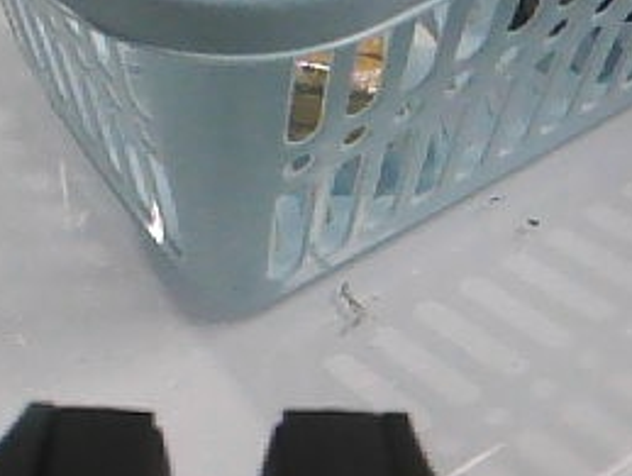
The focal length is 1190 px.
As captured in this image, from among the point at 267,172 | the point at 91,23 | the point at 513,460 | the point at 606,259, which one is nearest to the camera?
the point at 91,23

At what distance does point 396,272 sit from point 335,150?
0.09m

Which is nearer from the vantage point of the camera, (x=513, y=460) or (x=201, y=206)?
(x=201, y=206)

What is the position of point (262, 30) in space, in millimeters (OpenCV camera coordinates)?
(-11, -44, 251)

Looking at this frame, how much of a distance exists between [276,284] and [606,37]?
0.14 meters

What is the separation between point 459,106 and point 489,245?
7.9cm

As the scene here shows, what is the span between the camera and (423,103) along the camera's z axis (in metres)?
0.36

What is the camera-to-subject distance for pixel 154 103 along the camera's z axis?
319 millimetres

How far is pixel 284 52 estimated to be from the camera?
256mm

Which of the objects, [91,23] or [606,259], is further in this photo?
[606,259]

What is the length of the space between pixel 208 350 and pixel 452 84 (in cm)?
12.2

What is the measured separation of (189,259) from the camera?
15.33 inches

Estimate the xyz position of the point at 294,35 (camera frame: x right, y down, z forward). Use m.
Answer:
(-0.005, -0.043, 0.254)

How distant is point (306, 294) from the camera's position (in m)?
0.42

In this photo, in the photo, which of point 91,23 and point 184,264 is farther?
point 184,264

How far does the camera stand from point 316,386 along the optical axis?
40.1 cm

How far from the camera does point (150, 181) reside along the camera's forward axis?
378 mm

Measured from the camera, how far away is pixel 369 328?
41.4cm

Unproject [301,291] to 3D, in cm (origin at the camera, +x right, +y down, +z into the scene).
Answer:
(-0.5, 1.9, 42.1)

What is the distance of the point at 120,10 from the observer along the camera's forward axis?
0.25 meters

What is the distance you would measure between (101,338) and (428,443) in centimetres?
11.6

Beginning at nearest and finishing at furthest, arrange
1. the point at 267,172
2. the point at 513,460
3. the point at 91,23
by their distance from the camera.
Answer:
the point at 91,23, the point at 267,172, the point at 513,460

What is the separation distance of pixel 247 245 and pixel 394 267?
0.08 meters
